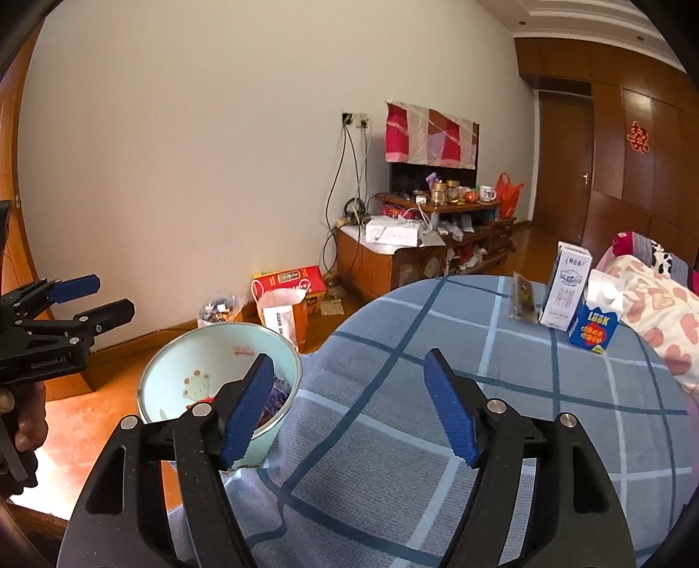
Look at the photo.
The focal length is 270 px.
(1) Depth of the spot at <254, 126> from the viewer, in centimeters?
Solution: 109.1
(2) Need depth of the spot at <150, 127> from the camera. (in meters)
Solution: 0.807
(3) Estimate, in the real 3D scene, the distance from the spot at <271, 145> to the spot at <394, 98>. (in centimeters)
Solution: 88.0
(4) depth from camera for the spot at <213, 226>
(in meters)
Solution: 1.191
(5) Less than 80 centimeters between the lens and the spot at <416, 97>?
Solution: Nope
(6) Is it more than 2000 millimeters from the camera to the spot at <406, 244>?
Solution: Nope
